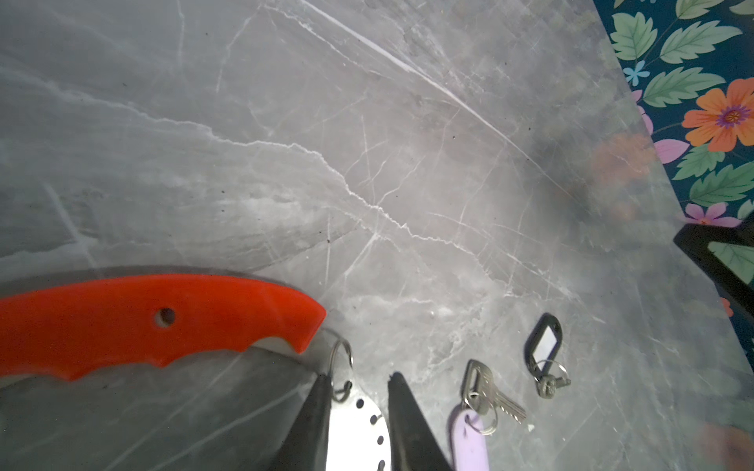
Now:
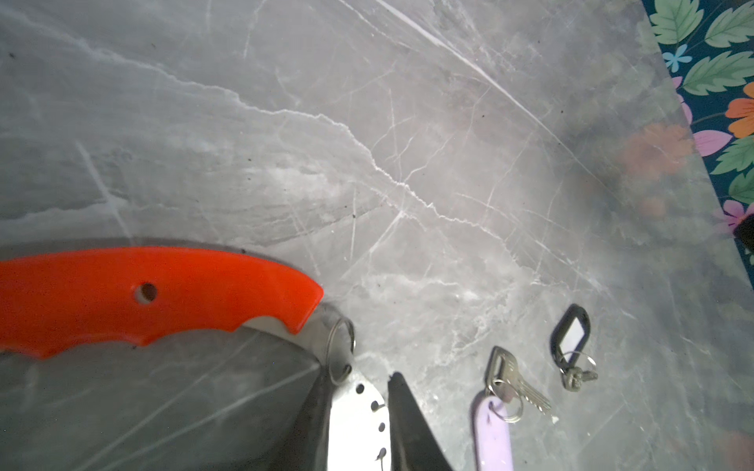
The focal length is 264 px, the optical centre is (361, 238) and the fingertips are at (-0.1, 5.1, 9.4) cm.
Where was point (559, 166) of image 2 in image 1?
[528, 181]
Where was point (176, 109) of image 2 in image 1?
[148, 146]
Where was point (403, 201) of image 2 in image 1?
[377, 223]
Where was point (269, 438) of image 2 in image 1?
[246, 468]
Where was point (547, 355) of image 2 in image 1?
[521, 364]
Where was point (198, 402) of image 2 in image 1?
[172, 437]
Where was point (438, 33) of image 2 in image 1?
[408, 60]
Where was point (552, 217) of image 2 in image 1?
[522, 230]
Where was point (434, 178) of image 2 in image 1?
[408, 199]
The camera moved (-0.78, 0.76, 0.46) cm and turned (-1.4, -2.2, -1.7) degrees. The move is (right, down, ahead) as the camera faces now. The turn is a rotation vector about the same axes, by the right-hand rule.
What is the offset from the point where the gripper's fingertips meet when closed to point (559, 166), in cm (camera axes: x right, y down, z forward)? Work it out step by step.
In image 1: (528, 181)
Lens distortion: small
With the camera's turn undone = (528, 181) rotated by (1.4, 2.2, 1.7) degrees = (545, 178)
Parallax in x = 545 − 559 = -14 px
Pixels from centre = 545 − 361 = 184 px
Depth = (focal length × move right − pixels from centre × move ahead) / parallax = (264 × (-0.78) − 184 × 0.46) / (-14) = (-205.92 − 84.64) / (-14) = -290.56 / (-14) = 20.8 cm
Right of the camera ≈ 15.7 cm
Down from the camera ≈ -5.3 cm
Offset = (right, down, depth) − fingertips = (15.7, -5.3, 20.8) − (-0.1, 5.1, 9.4) = (15.8, -10.4, 11.4) cm
Is that point where the fingertips would close? no
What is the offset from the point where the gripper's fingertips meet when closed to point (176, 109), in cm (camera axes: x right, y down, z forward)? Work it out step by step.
In image 1: (148, 146)
Lens distortion: small, but non-square pixels can throw off triangulation
Depth by eye ≈ 10.4 cm
Right of the camera ≈ -7.3 cm
Down from the camera ≈ -4.8 cm
Offset = (right, down, depth) − fingertips = (-7.3, -4.8, 10.4) − (-0.1, 5.1, 9.4) = (-7.2, -9.9, 1.0) cm
Is that point where the fingertips would close? no
